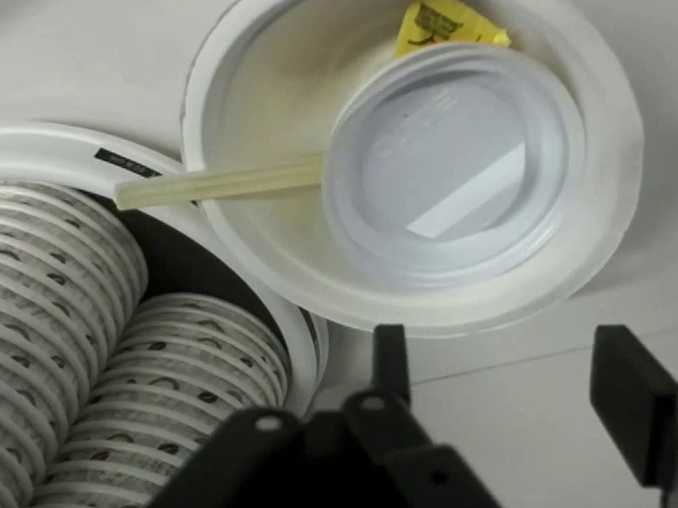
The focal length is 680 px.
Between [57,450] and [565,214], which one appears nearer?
[565,214]

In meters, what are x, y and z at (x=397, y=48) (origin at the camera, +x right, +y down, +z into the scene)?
(0.021, -0.073, 0.246)

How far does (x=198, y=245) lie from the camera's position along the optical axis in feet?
1.035

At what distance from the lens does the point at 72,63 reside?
11.49 inches

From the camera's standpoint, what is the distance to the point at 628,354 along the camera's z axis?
5.61 inches

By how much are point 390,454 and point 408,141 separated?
7.01 inches

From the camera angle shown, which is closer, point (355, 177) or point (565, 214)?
point (565, 214)

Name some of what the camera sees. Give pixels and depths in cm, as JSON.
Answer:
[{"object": "pale stick", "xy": [216, 184], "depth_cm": 24.6}, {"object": "lid", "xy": [454, 166], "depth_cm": 27.1}, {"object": "shallow white bowl", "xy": [271, 81], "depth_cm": 25.4}, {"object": "yellow packet", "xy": [442, 24], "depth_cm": 23.4}]

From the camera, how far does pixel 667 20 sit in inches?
9.13

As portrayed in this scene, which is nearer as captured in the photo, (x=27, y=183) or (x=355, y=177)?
(x=355, y=177)

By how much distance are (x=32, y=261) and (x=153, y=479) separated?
9.8 cm

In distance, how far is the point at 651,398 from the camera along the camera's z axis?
12.8 cm

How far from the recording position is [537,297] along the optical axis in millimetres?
256

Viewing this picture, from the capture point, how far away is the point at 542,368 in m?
0.364

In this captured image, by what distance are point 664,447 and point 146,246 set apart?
254mm

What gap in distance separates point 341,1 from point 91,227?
14.7 centimetres

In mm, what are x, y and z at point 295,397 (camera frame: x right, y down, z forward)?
(-23, 77, 366)

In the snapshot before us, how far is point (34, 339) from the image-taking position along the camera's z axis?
10.41 inches
